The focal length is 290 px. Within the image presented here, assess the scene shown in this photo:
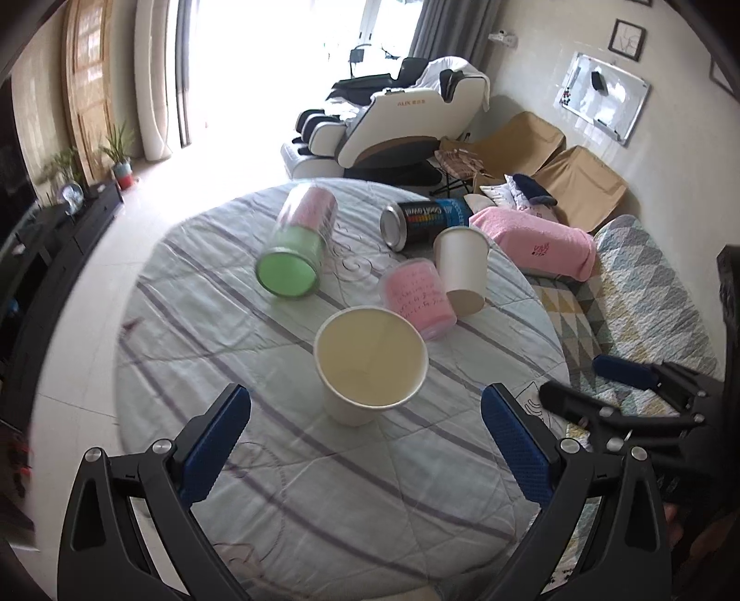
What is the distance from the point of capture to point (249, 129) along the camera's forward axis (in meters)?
2.176

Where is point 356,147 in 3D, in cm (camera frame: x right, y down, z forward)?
(-4.2, -90.9, 147.1)

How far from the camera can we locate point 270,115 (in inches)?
91.99

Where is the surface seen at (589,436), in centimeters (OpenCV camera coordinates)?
(10.2, 6.0, 8.7)

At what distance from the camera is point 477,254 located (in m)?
0.303

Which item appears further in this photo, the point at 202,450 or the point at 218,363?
the point at 218,363

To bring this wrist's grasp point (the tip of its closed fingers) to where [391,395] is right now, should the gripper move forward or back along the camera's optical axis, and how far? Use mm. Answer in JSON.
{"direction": "forward", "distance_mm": 49}

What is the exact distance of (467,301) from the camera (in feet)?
0.951

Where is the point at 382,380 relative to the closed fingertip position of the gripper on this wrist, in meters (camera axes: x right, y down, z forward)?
(0.013, 0.017, 0.058)

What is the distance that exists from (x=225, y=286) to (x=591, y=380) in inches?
42.10

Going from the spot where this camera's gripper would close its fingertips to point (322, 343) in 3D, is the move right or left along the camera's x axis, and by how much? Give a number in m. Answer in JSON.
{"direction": "left", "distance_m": 0.025}

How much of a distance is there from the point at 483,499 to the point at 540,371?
0.552 feet

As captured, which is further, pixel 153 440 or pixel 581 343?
pixel 581 343

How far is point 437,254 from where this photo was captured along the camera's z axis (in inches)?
12.68

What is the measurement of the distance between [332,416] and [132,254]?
1.502 meters

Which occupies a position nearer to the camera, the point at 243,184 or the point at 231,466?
the point at 231,466

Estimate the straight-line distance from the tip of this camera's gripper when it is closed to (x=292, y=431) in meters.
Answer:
0.116

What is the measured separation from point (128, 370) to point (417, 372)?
0.259m

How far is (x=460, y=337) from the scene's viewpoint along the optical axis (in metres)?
0.295

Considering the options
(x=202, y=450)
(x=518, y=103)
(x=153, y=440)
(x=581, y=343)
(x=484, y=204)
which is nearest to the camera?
(x=202, y=450)

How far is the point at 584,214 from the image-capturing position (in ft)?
3.305

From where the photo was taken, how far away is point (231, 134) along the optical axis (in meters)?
2.083

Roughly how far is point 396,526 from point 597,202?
1476mm

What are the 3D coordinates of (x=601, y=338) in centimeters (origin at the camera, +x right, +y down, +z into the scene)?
(92.3, 13.3, 81.7)

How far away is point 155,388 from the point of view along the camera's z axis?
0.195 meters

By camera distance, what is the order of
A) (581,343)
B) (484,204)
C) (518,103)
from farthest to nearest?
(518,103) > (484,204) > (581,343)

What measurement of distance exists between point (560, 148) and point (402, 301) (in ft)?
5.657
